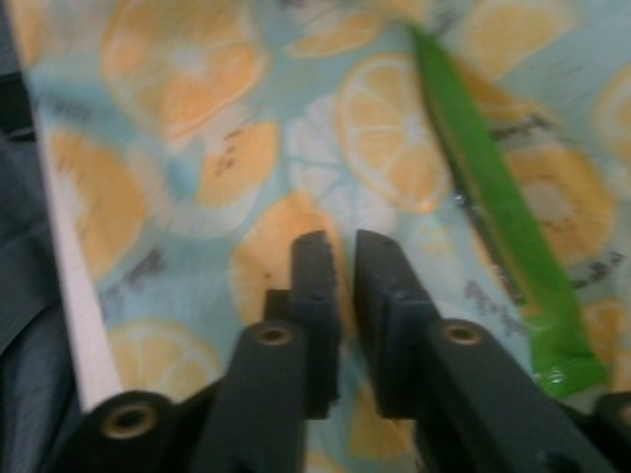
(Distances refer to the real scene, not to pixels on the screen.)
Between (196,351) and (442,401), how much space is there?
5.5 centimetres

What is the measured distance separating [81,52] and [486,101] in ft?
0.443

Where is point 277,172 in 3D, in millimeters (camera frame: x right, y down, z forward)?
(-10, -17, 112)

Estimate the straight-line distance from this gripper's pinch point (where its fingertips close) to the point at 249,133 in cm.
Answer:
4.2

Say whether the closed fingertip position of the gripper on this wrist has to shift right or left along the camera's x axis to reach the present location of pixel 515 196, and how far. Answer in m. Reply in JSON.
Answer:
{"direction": "right", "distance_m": 0.057}

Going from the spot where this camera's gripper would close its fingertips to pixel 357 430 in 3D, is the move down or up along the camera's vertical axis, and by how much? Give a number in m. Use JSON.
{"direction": "down", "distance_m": 0.035}

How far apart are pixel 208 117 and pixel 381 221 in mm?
58

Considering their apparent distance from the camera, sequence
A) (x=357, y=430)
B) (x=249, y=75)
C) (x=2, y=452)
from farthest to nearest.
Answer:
(x=2, y=452) → (x=249, y=75) → (x=357, y=430)

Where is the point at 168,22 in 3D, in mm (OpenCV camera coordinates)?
(-45, -65, 128)

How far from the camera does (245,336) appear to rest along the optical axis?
0.069 meters

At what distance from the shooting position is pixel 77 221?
0.107 meters

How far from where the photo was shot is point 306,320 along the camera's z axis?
0.076 meters

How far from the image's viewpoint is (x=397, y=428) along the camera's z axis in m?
0.092

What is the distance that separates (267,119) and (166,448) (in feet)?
0.293

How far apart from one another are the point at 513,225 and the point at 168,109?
0.106 metres

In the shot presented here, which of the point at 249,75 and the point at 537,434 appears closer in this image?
the point at 537,434

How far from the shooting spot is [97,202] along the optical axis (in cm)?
10.9

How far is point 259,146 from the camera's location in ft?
0.378

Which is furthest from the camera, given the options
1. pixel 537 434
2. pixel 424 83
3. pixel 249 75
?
pixel 424 83

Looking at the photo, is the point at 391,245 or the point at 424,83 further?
the point at 424,83

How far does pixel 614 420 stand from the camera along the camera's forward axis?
0.058 m

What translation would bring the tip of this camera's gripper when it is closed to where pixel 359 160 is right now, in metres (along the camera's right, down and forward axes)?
(0.007, -0.027, 0.002)

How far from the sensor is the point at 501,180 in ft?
0.452

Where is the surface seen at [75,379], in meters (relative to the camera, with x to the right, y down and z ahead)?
(-0.119, 0.071, 0.207)

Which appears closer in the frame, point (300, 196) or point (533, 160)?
point (300, 196)

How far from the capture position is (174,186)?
11.3 centimetres

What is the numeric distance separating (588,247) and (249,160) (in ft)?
0.352
